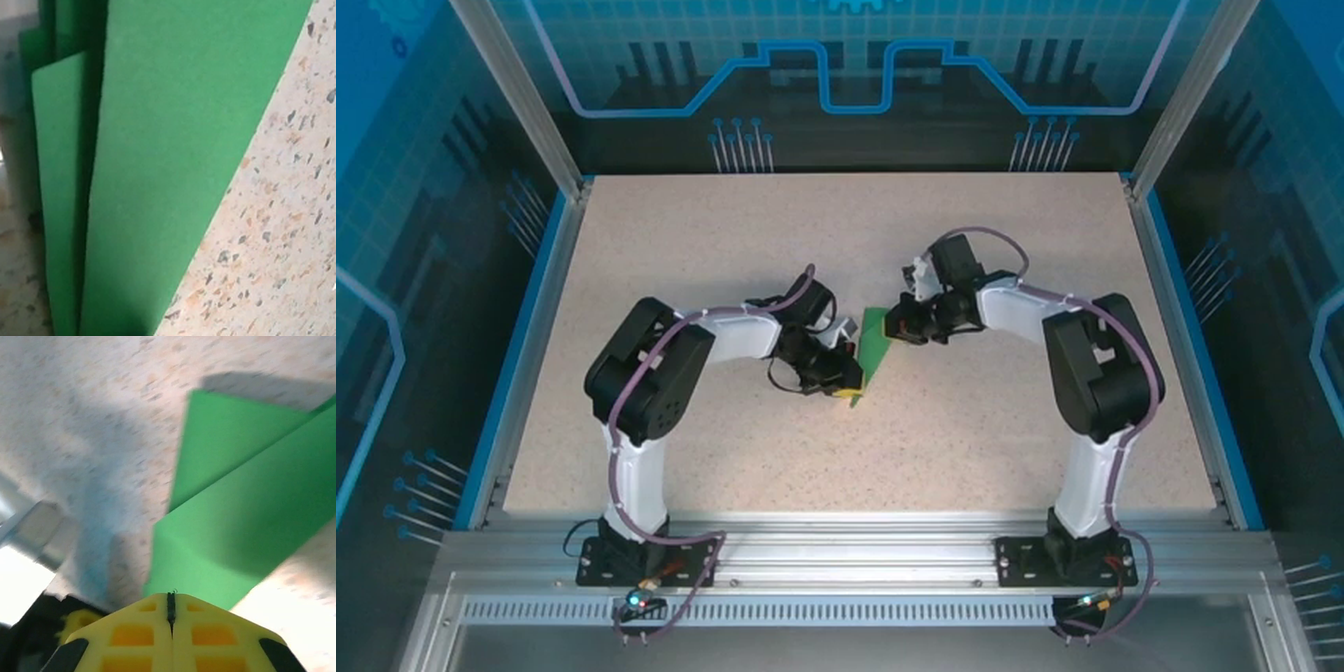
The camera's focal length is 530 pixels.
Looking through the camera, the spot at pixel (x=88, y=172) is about 6 cm away.
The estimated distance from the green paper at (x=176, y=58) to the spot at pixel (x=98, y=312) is 4 cm.
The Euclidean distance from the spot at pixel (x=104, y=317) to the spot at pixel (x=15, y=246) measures 2 cm.
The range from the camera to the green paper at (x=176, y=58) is 6 cm.
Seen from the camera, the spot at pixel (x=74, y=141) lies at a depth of 6 cm.
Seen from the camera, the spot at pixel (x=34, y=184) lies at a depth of 6 cm.
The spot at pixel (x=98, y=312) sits 8 cm from the camera.
